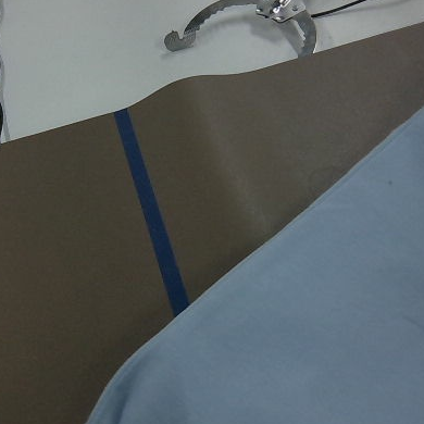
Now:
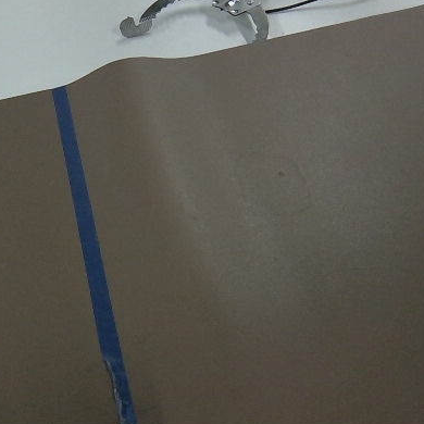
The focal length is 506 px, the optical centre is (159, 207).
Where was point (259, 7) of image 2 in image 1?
[304, 12]
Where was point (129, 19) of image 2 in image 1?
[174, 32]
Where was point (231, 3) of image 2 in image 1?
[275, 10]
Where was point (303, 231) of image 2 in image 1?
[387, 248]
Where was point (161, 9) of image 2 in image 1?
[204, 20]
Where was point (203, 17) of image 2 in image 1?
[247, 26]
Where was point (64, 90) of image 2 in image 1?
[126, 113]
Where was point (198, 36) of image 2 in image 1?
[243, 45]
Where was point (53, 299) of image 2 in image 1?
[137, 328]
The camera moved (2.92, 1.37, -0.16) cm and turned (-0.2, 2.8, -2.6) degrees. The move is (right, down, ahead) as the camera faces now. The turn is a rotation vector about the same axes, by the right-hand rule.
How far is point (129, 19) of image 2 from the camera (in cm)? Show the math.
Same point in image 1: (174, 32)
Lens distortion: small
With the camera's turn undone = (174, 32) rotated by (0.2, -2.8, 2.6) degrees = (157, 30)
Parallax in x = 157 - 129 = 28 px
Pixels from centre = 157 - 159 = -2 px
Depth = (focal length * move right - pixels from centre * move ahead) / parallax = (506 * 2.92 - (-2) * (-0.16)) / 28 = (1477.52 - 0.32) / 28 = 1477.2 / 28 = 52.8 cm
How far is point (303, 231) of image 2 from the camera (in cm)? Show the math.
Same point in image 1: (387, 248)
Lens distortion: small
With the camera's turn undone = (387, 248) rotated by (0.2, -2.8, 2.6) degrees = (356, 255)
Parallax in x = 356 - 303 = 53 px
Pixels from centre = 356 - 159 = 197 px
Depth = (focal length * move right - pixels from centre * move ahead) / parallax = (506 * 2.92 - 197 * (-0.16)) / 53 = (1477.52 - (-31.52)) / 53 = 1509.04 / 53 = 28.5 cm
